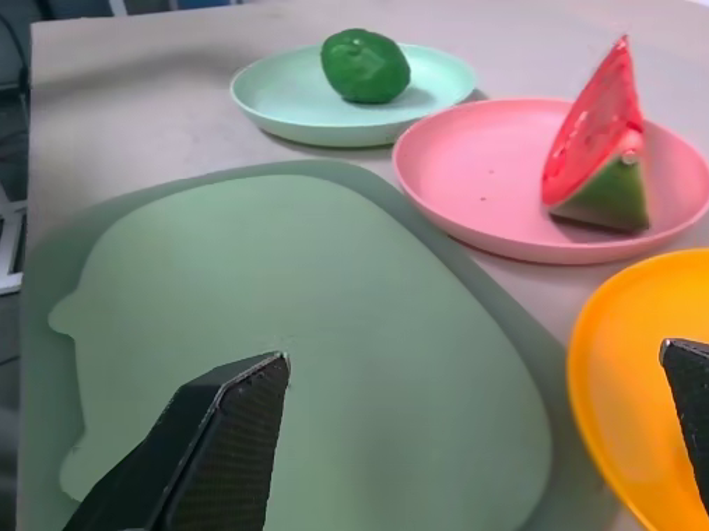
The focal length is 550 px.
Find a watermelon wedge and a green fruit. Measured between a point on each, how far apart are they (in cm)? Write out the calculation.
Watermelon wedge: at (593, 185), depth ≈ 26.4 cm
Green fruit: at (364, 63), depth ≈ 42.0 cm
Gap in the image plane ≈ 18.5 cm
Depth gap = 42.0 - 26.4 = 15.6 cm
Straight-line distance = √(gap in the image plane² + depth gap²) = √(18.5² + 15.6²) = 24.2 cm
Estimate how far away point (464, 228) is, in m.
0.295
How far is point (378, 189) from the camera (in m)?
0.349
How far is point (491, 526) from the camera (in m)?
0.184
